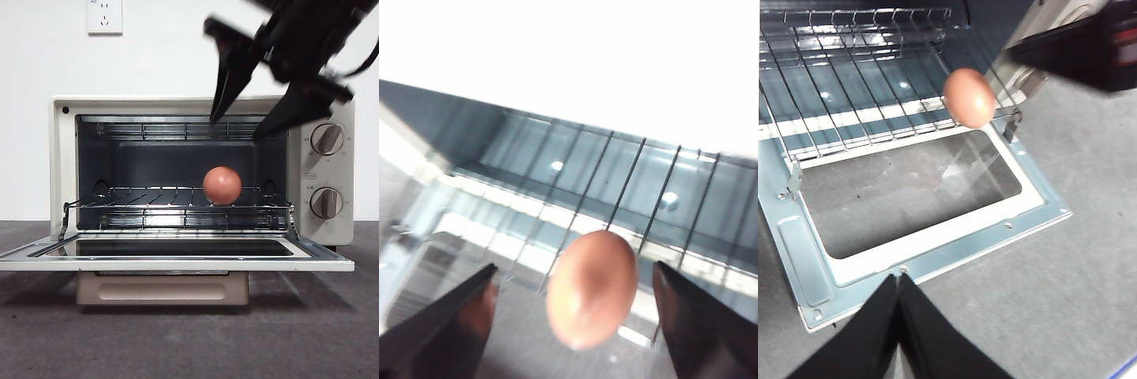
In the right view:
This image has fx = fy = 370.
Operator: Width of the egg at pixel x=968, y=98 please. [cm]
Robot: 4.1 cm
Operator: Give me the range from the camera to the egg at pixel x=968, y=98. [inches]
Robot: 12.2 in
